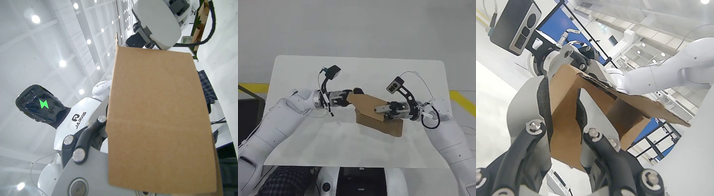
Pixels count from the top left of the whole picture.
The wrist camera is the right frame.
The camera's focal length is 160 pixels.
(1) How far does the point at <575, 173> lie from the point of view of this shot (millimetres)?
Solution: around 1714 millimetres
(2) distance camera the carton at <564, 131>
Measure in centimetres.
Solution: around 14.7 centimetres
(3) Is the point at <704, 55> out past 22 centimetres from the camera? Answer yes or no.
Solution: yes
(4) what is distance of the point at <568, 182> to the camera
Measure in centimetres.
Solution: around 150.8 centimetres
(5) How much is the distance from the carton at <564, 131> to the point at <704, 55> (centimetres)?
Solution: around 48.0 centimetres
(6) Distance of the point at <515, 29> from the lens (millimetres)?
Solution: around 172 millimetres
